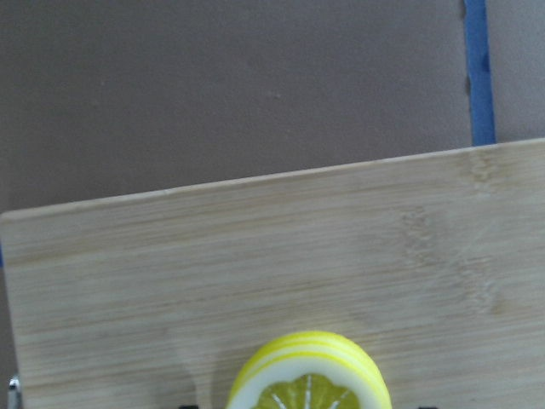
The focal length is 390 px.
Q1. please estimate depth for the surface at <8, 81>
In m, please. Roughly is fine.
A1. Looks like 0.16 m.

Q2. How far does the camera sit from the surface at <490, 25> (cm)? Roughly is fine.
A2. Roughly 17 cm from the viewpoint.

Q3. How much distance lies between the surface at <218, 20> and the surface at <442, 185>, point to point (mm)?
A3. 115 mm

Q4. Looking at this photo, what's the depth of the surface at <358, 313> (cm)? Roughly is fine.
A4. About 15 cm from the camera.

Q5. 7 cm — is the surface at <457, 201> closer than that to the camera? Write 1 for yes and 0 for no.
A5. 0

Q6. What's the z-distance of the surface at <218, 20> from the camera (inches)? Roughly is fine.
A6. It's 7 in away.

